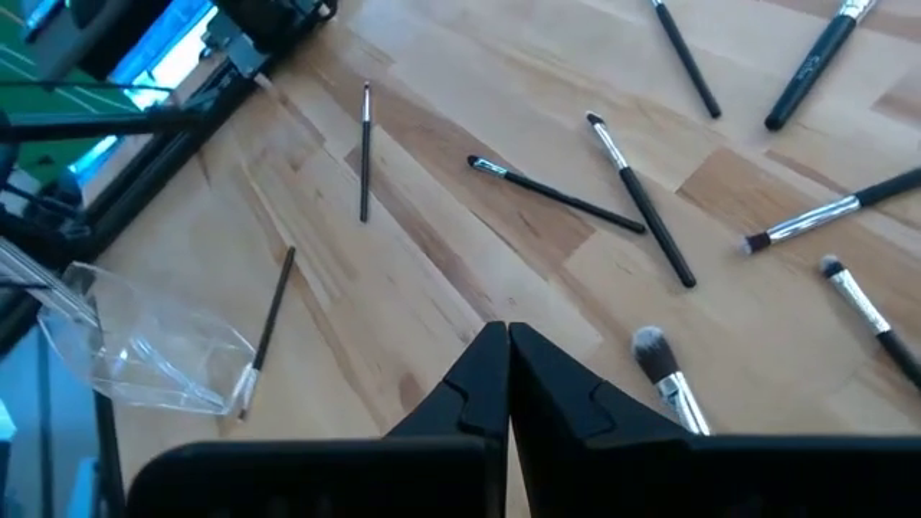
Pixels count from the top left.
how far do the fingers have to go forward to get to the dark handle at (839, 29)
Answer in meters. 0.183 m.
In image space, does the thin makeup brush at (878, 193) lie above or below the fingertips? Above.
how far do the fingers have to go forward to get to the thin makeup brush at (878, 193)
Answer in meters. 0.118 m.
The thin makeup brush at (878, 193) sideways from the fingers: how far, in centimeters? Right 18.3 cm.
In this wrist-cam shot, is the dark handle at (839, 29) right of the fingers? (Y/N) Y.
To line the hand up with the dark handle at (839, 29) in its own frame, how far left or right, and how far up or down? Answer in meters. Right 0.191 m and up 0.085 m.
